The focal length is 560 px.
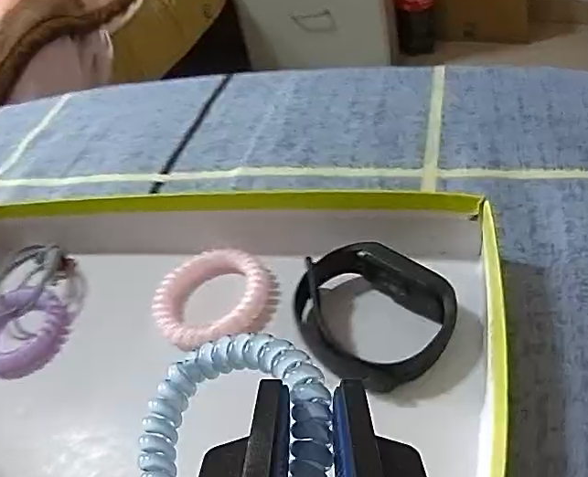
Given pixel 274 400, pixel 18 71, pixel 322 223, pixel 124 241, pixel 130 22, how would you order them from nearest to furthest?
pixel 274 400, pixel 322 223, pixel 124 241, pixel 18 71, pixel 130 22

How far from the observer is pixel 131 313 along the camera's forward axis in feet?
0.814

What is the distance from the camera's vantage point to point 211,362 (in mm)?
136

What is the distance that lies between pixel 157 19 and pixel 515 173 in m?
1.020

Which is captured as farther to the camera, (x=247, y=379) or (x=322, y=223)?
(x=322, y=223)

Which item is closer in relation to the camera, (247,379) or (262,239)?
(247,379)

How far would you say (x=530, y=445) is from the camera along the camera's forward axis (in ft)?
0.554

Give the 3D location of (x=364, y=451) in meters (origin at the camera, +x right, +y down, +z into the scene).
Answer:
(0.012, 0.035, 0.088)

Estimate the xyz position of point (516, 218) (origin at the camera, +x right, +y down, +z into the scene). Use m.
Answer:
(0.104, -0.010, 0.250)

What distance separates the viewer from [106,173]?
34.8 cm

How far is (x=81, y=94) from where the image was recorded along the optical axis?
454 mm

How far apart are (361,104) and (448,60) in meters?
1.217

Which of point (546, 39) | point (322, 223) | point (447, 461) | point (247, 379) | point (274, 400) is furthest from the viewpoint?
point (546, 39)

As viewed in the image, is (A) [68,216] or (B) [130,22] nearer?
(A) [68,216]

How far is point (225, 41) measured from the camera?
1.467 metres

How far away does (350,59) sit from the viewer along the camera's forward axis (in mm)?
1397

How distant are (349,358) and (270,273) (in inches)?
2.78

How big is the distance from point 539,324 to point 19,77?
78.9cm

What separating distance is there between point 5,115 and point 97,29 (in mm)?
576

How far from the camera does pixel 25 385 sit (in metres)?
0.227

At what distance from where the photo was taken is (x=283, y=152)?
1.052 ft

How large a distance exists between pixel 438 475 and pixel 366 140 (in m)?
0.198

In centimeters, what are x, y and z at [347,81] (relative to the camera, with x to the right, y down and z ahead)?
(3.6, -10.5, 36.7)
